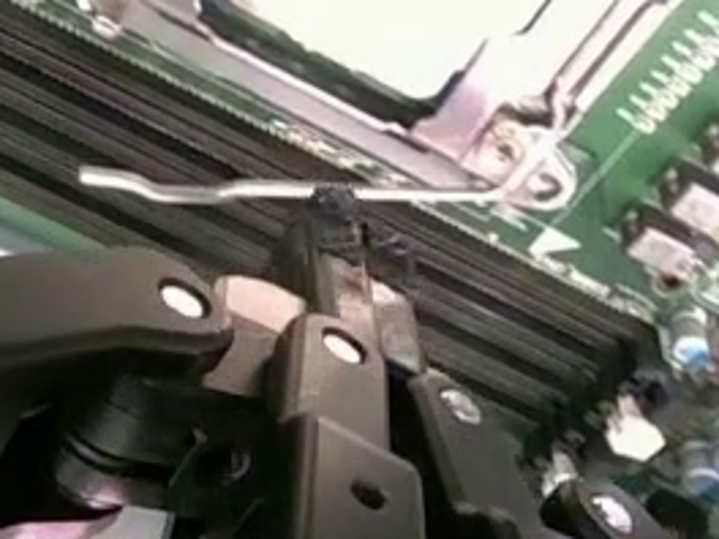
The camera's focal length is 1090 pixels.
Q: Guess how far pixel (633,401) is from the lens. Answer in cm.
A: 20.9 cm
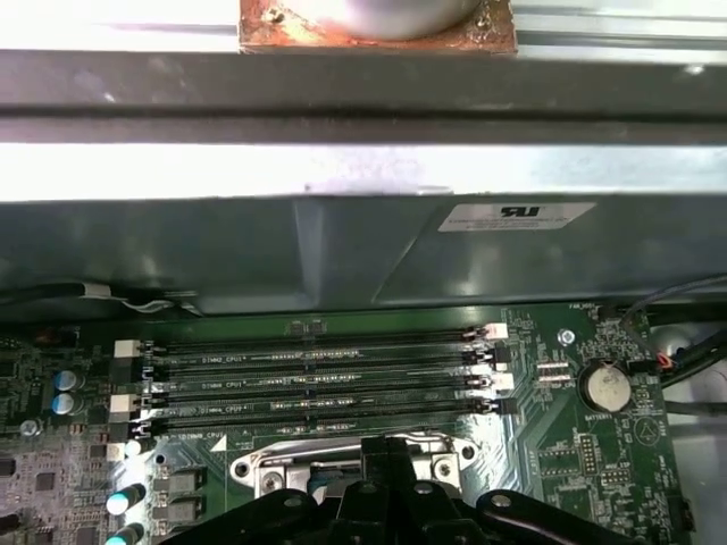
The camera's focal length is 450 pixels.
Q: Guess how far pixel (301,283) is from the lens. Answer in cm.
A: 15.4 cm
